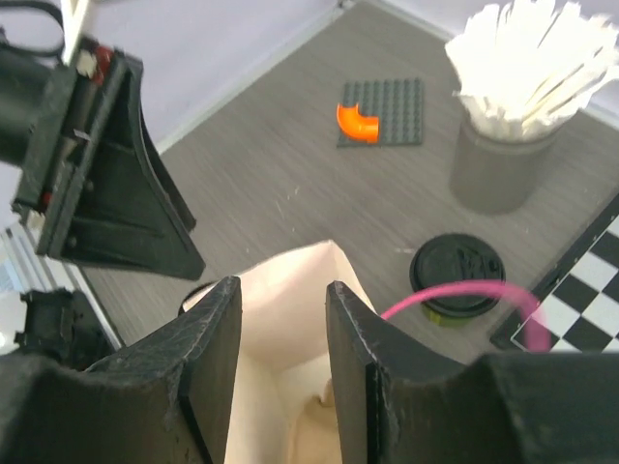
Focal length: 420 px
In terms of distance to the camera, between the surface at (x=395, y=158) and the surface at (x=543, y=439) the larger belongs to the surface at (x=395, y=158).
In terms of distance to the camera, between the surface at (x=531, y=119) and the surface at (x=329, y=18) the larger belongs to the surface at (x=329, y=18).
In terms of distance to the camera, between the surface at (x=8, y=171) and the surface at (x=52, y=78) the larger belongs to the surface at (x=8, y=171).
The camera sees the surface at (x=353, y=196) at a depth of 61.6 cm.
